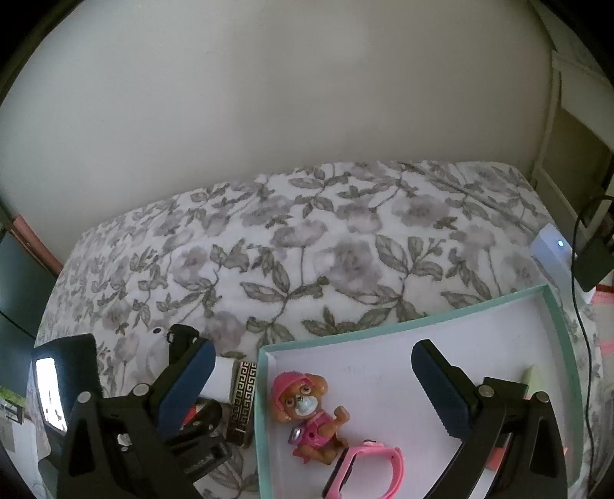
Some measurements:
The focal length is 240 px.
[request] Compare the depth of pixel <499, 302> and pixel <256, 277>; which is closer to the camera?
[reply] Pixel <499, 302> is the nearer one.
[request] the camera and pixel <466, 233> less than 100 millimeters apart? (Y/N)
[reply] N
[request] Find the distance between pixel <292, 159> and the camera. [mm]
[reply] Around 400 millimeters.
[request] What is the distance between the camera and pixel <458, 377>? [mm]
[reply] Somewhere near 69 millimeters.
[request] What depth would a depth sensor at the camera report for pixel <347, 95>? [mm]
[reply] The camera is 303 millimeters from pixel <347, 95>.
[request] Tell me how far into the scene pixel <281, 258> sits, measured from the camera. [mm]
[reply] Depth: 259 millimeters.
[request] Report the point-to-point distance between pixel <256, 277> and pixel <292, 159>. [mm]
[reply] approx 256 millimeters
